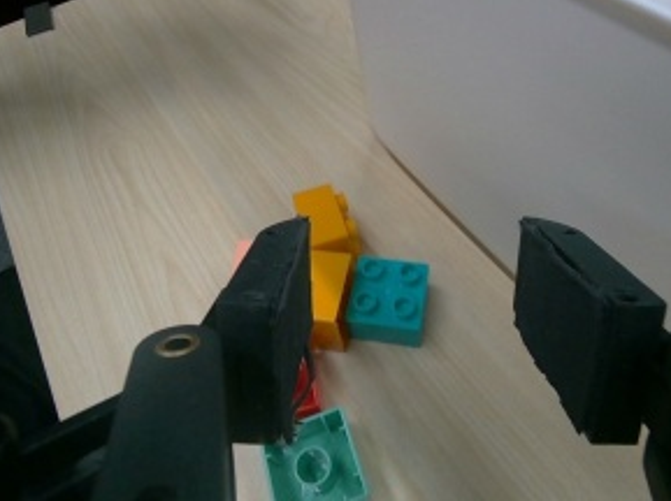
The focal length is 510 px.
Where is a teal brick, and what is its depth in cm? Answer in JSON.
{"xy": [386, 305], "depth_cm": 20.8}
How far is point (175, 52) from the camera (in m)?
0.369
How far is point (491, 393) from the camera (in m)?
0.202
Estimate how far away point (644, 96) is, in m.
0.111
